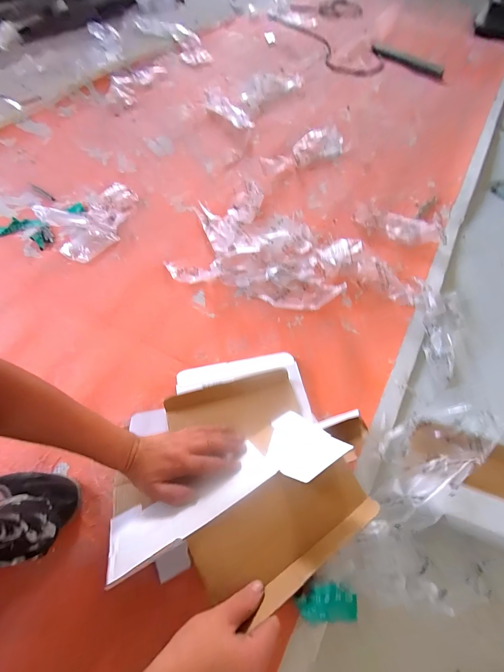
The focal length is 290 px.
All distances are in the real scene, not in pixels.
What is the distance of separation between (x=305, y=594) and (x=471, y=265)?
2.734 ft

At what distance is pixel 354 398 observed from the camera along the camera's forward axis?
1.751 ft

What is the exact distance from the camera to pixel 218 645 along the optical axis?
0.853 ft

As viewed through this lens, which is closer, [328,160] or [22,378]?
[22,378]

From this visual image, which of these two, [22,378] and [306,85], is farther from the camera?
[306,85]

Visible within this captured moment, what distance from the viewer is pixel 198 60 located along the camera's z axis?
1.266 m

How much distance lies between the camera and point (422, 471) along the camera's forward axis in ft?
1.333

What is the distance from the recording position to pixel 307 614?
0.374 meters

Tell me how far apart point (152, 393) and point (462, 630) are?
0.571 meters

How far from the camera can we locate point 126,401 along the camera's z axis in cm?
50.5

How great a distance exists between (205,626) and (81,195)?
3.023 ft

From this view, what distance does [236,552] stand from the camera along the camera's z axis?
0.339 meters

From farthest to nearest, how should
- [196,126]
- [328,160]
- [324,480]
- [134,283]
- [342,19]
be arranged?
[342,19]
[196,126]
[328,160]
[134,283]
[324,480]

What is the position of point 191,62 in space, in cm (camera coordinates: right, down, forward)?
(-26.4, -120.1, 128.4)

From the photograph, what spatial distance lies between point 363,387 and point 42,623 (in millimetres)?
560

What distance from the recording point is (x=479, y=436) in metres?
0.472

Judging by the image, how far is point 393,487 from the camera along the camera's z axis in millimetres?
417

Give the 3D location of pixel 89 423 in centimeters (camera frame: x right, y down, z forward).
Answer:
(-20.1, 10.9, 36.2)

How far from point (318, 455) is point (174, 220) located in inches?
26.15

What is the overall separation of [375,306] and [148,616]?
2.051ft

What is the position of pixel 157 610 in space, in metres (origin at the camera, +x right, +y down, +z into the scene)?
(-0.121, 0.350, 0.373)

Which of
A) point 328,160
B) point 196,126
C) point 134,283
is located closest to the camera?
point 134,283

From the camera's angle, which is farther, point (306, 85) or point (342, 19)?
point (342, 19)
